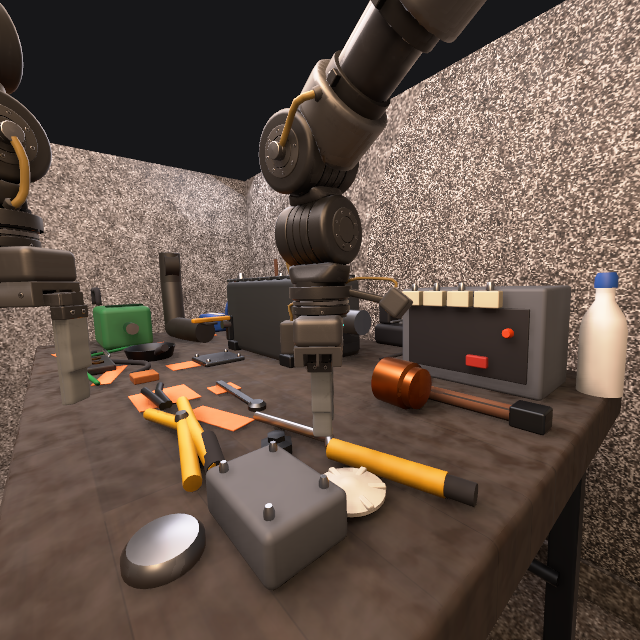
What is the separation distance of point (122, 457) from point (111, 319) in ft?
3.17

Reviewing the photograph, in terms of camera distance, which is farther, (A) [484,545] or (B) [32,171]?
(A) [484,545]

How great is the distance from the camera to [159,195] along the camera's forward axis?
2.12 meters

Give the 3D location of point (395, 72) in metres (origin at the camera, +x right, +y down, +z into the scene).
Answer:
(0.058, -0.190, 0.246)

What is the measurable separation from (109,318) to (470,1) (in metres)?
1.40

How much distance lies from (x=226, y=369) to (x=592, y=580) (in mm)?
1331

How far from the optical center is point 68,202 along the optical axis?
1.82 m

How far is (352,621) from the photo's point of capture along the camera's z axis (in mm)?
229

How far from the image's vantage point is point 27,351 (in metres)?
1.75

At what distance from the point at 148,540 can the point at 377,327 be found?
40.40 inches

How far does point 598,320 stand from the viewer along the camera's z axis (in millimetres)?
629

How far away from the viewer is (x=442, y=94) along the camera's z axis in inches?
49.37

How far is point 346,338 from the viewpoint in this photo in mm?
1013

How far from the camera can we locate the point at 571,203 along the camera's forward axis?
0.98 m

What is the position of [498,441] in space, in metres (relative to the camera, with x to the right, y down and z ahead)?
(0.265, 0.180, 0.475)

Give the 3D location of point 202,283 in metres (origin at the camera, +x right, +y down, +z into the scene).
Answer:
(-0.858, -0.267, 2.341)

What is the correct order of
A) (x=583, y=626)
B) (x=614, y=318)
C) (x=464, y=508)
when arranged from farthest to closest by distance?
(x=583, y=626) → (x=614, y=318) → (x=464, y=508)

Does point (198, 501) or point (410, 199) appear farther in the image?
point (410, 199)

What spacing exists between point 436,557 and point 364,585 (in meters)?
0.07

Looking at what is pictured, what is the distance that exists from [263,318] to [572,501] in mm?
947

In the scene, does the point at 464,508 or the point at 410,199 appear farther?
the point at 410,199

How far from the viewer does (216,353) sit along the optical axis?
43.10 inches

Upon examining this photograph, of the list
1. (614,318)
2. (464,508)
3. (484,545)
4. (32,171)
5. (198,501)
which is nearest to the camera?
(32,171)
